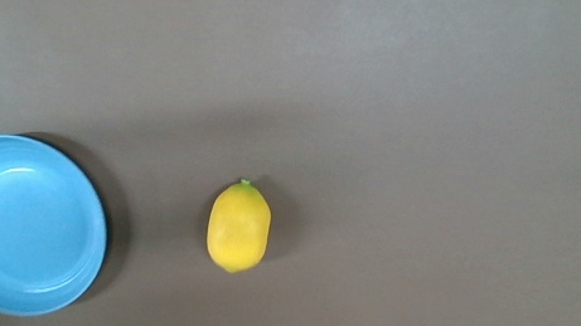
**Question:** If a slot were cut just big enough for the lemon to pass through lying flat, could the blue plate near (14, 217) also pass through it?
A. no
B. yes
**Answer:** A

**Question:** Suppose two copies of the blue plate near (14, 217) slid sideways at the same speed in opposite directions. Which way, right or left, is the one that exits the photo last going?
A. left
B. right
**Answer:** B

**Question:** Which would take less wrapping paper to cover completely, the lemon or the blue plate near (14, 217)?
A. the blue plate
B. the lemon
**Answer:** B

